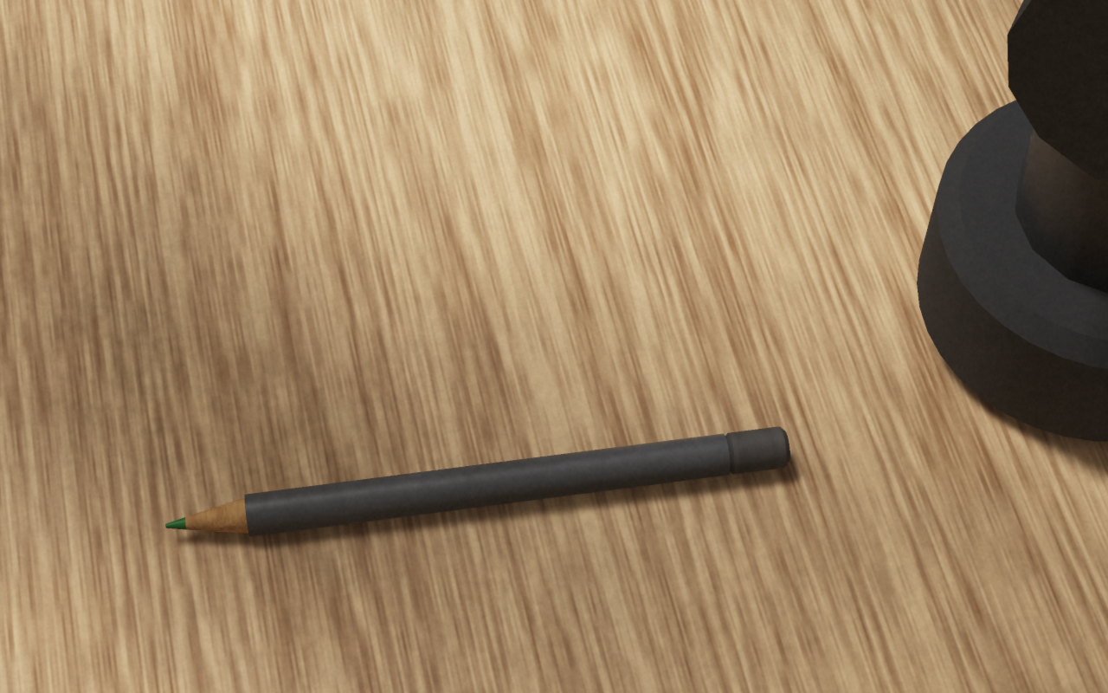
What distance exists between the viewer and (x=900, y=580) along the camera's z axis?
411mm

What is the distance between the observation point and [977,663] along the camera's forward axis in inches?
15.81

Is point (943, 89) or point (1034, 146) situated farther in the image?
point (943, 89)

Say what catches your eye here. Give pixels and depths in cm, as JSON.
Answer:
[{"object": "pen", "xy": [495, 483], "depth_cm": 41.4}]

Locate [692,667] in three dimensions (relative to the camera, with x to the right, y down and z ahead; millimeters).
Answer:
(27, 63, 401)

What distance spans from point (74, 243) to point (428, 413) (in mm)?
92

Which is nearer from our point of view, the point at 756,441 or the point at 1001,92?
the point at 756,441

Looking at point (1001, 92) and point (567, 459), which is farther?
point (1001, 92)

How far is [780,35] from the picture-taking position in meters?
0.492

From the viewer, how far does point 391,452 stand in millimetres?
427

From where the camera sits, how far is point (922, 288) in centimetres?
44.0

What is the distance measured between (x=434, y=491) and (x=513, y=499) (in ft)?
0.054

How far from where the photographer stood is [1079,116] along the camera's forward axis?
360 millimetres

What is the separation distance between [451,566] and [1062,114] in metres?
0.150

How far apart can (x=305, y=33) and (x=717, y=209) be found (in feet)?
0.363

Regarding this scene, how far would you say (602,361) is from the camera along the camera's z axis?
440 mm

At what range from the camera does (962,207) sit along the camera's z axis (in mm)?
420

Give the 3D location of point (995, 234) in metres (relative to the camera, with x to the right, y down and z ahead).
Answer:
(0.090, -0.023, 0.416)
